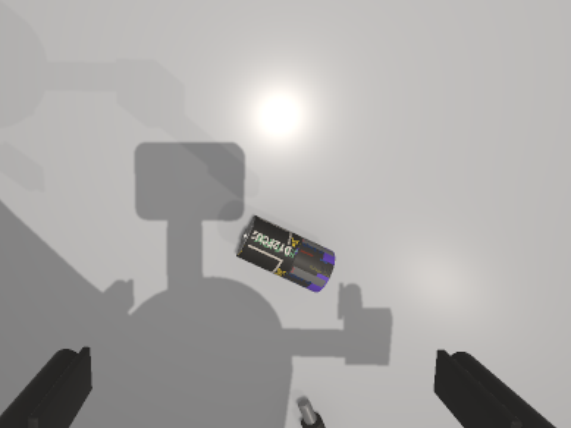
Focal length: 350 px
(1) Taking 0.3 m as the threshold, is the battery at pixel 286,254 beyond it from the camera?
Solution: No
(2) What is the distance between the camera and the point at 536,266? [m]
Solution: 0.239 m
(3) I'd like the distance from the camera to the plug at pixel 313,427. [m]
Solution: 0.232 m
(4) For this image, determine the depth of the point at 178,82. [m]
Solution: 0.191 m
